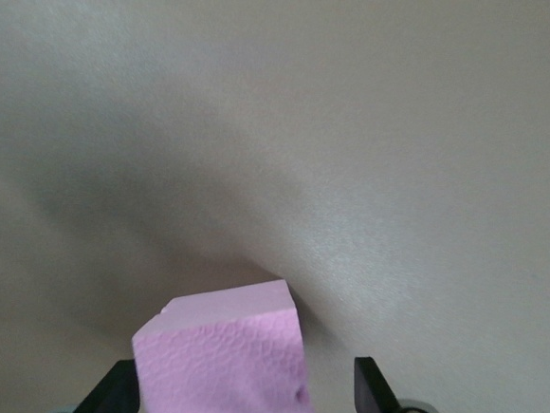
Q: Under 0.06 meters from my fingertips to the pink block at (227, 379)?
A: yes
